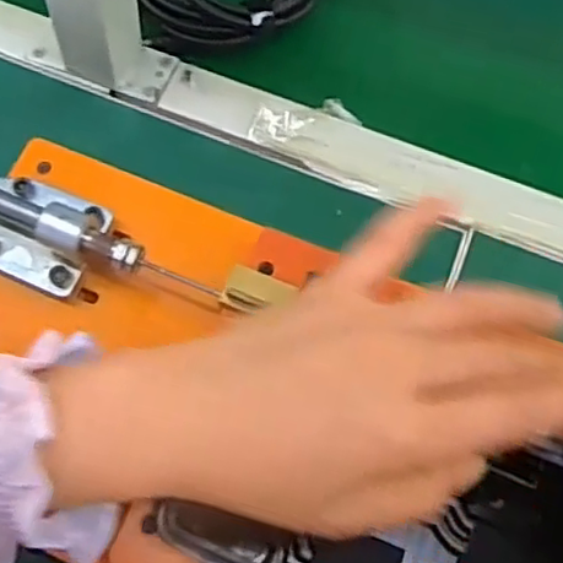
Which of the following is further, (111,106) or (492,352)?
(111,106)

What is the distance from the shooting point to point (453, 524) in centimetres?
39.2

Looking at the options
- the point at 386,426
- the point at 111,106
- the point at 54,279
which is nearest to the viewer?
the point at 386,426

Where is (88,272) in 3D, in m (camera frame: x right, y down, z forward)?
(-0.094, -0.004, 0.381)

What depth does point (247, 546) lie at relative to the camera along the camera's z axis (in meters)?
0.384

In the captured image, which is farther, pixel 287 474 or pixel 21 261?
pixel 21 261

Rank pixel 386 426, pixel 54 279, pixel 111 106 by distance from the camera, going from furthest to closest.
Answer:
pixel 111 106 > pixel 54 279 > pixel 386 426

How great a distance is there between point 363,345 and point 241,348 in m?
0.044

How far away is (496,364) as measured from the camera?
287 mm

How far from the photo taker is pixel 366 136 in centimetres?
51.5

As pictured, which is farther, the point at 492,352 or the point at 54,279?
the point at 54,279

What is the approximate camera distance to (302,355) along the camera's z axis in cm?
28.4

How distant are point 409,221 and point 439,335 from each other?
0.156 feet

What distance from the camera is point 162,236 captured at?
1.277ft

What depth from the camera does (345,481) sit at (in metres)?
0.272

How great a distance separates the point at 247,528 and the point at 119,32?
302mm

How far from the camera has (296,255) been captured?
36.6cm

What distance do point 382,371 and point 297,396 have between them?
0.100 ft

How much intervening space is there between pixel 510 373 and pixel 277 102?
0.280 meters

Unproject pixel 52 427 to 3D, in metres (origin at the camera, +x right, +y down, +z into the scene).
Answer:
(-0.079, 0.050, 0.269)

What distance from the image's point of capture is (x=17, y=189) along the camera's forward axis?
0.385 meters

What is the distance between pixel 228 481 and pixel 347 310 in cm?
7.4

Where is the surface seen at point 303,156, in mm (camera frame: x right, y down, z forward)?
(14, -80, 500)
